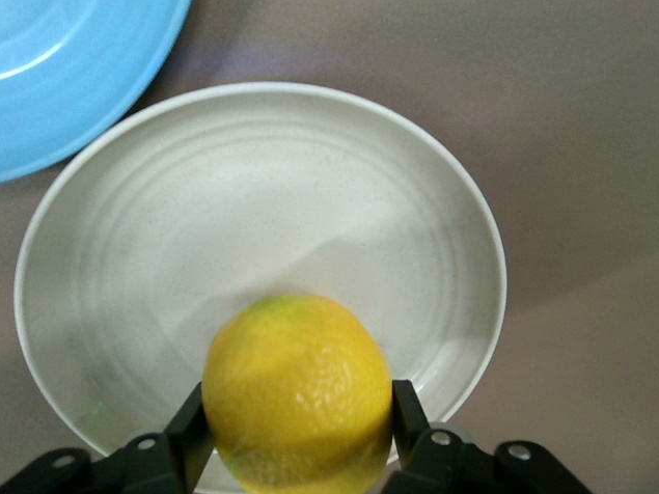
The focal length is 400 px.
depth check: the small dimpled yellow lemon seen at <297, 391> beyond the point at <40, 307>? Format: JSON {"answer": false}
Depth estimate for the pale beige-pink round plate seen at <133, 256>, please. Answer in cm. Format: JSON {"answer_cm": 17.3}
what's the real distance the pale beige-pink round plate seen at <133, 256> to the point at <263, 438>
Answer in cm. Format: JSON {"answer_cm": 10.0}
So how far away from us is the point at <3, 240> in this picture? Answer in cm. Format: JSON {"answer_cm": 16.9}
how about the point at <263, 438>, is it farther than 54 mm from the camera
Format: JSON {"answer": true}
